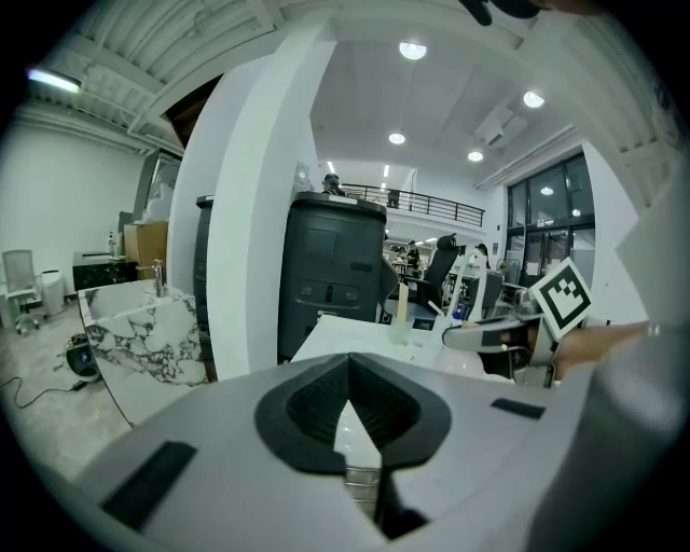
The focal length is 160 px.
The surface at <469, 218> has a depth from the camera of 553.4 cm.
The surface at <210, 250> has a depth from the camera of 49.9 cm.
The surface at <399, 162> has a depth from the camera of 509.6 cm.
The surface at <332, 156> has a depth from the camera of 524.7 cm.
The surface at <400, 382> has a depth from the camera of 6.8 cm.
